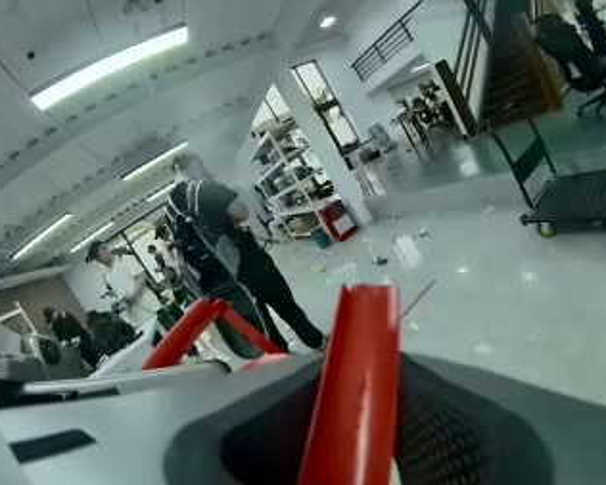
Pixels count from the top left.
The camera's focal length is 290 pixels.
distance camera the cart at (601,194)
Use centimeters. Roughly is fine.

110cm.

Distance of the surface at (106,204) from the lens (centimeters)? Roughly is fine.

535cm.

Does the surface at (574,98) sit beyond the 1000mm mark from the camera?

Yes.

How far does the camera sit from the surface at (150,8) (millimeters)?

1809mm.

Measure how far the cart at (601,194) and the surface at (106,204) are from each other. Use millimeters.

6977mm.

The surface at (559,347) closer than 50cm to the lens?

No.

